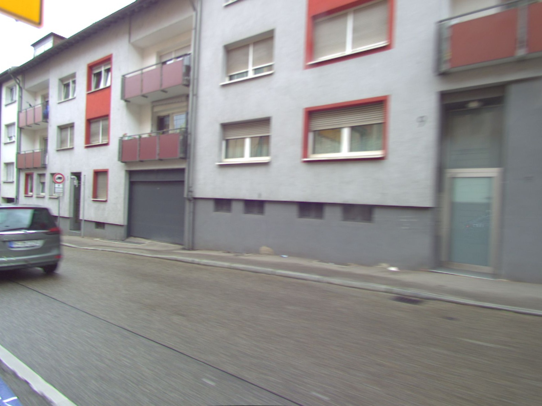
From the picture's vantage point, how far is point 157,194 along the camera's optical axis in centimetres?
1436

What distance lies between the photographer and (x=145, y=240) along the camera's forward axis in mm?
14839

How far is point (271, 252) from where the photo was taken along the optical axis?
1063cm

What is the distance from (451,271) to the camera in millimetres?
8431

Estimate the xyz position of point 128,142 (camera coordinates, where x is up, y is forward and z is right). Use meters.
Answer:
(2.61, 14.62, -6.32)

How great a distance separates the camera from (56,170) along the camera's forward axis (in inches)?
762

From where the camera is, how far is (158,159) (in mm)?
13541

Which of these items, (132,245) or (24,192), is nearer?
(132,245)

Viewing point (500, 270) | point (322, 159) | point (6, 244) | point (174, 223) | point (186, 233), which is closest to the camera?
point (6, 244)

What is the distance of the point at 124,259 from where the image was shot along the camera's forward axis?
10722 mm

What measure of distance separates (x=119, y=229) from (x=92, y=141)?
5310 millimetres

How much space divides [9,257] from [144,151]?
870 cm

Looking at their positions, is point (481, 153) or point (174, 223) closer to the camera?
point (481, 153)

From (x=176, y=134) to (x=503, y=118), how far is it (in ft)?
33.4

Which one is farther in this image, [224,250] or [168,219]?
[168,219]

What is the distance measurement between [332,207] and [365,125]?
2.33 m

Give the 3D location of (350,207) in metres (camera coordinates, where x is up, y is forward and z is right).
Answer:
(-0.12, 9.37, 2.15)

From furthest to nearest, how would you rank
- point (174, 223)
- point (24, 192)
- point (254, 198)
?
point (24, 192), point (174, 223), point (254, 198)

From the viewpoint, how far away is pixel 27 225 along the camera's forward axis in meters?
6.18

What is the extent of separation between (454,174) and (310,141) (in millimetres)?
3820

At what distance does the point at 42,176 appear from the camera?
20828 mm

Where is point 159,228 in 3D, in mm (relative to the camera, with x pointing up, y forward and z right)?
(-1084, 14243, -4802)

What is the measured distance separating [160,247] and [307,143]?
750 centimetres
